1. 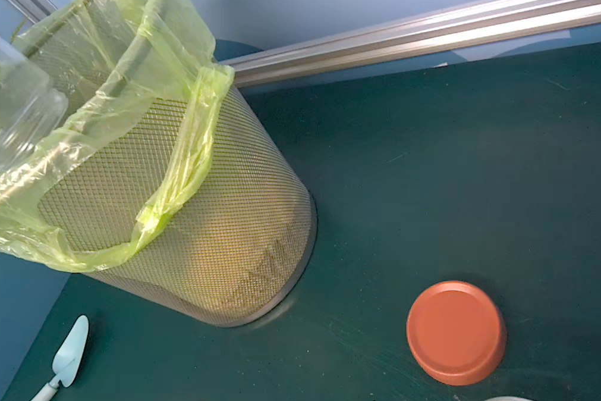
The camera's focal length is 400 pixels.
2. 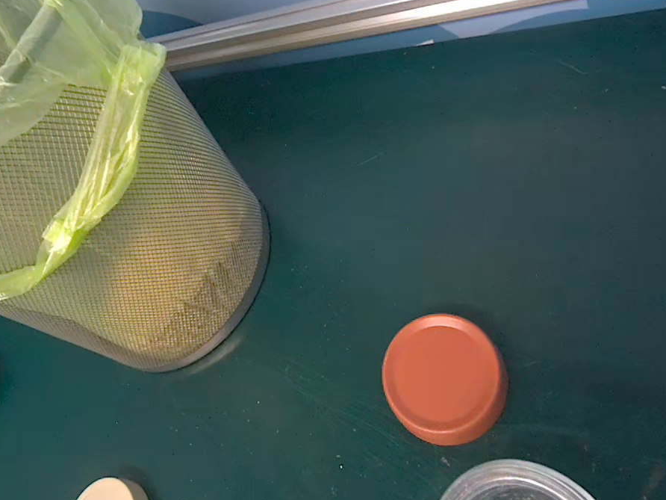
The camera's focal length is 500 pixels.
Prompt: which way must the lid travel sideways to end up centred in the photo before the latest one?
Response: left

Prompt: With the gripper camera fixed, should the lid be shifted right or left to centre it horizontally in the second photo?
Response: left

